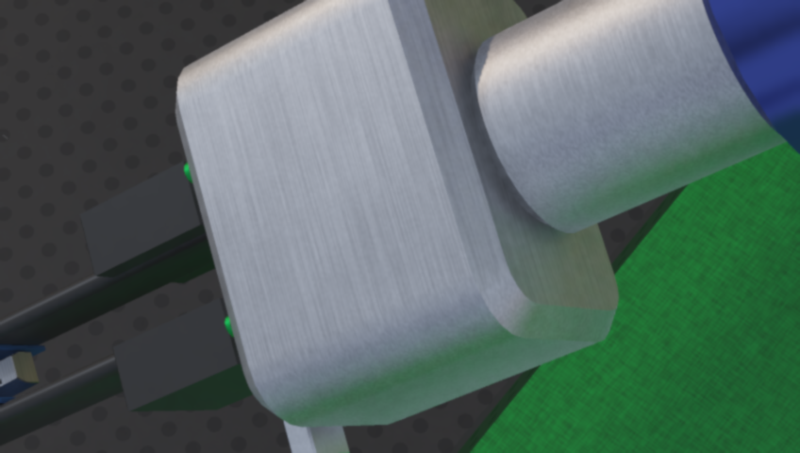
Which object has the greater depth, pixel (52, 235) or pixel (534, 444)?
pixel (534, 444)
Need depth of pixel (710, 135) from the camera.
31.2 centimeters
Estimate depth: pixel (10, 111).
64.3 centimeters
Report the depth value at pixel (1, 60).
65.1 centimeters
